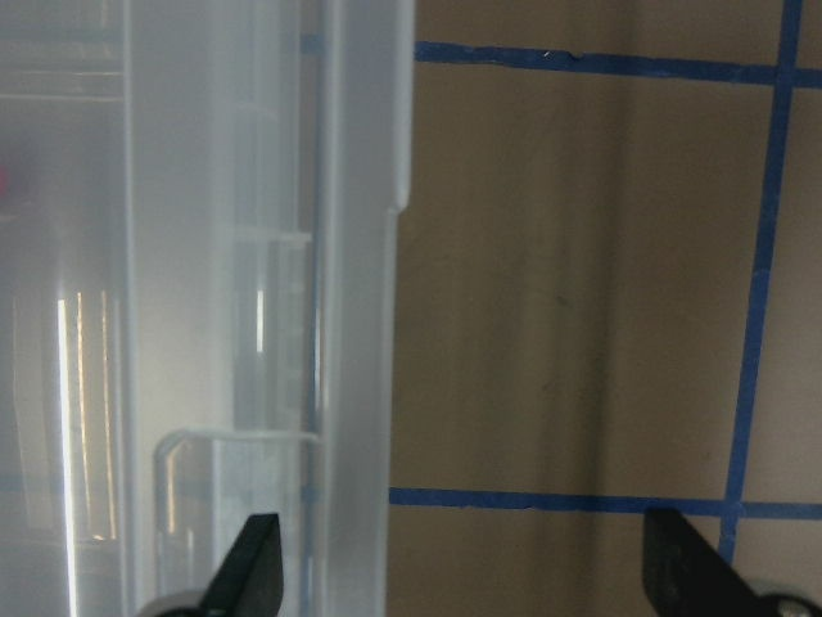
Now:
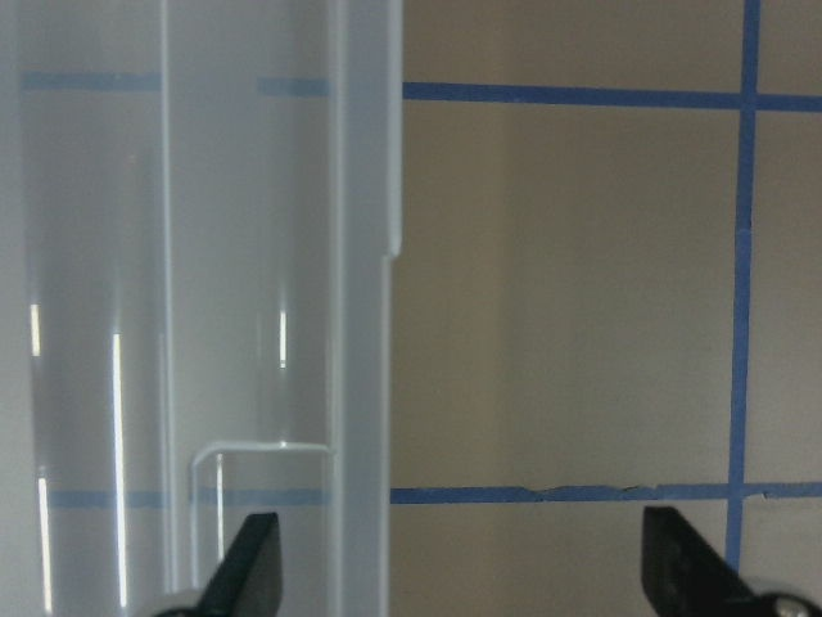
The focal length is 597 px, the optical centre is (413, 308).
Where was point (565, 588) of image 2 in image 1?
out of view
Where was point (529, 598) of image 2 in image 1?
out of view
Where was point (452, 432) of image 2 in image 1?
out of view
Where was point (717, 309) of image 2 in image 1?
out of view
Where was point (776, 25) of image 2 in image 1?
out of view
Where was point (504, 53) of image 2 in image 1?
out of view
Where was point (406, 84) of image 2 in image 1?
out of view
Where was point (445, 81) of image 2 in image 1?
out of view
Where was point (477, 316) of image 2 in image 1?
out of view
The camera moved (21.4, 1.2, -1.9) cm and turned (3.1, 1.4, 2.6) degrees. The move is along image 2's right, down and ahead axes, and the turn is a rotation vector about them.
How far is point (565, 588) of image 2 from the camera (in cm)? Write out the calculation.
Match in image 1: out of view, so can't triangulate
Estimated depth ≈ 37.5 cm
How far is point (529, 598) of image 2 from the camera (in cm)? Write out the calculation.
Match in image 1: out of view, so can't triangulate
Estimated depth ≈ 37.4 cm
